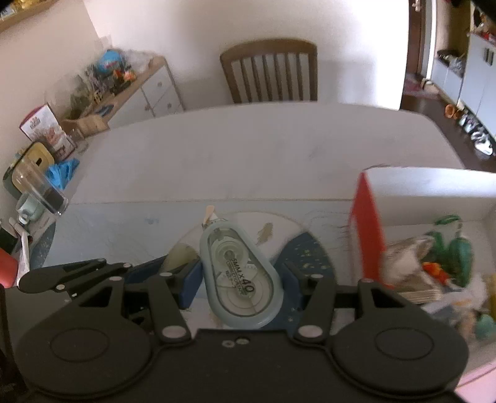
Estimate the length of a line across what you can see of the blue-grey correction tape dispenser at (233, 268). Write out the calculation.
True span ≈ 4.2 cm
Opposite edges: (206, 290), (258, 248)
Apparent span = √((258 - 206)² + (290 - 248)²) = 67 px
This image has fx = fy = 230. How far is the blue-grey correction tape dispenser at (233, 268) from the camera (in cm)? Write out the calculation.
Distance from the camera = focal length · true span / apparent span = 230 · 4.2 / 67 = 14.4 cm
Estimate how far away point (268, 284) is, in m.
0.132
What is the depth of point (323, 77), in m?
1.012
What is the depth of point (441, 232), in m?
0.249
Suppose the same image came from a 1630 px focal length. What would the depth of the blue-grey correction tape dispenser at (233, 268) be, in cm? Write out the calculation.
Distance from the camera = focal length · true span / apparent span = 1630 · 4.2 / 67 = 102.2 cm
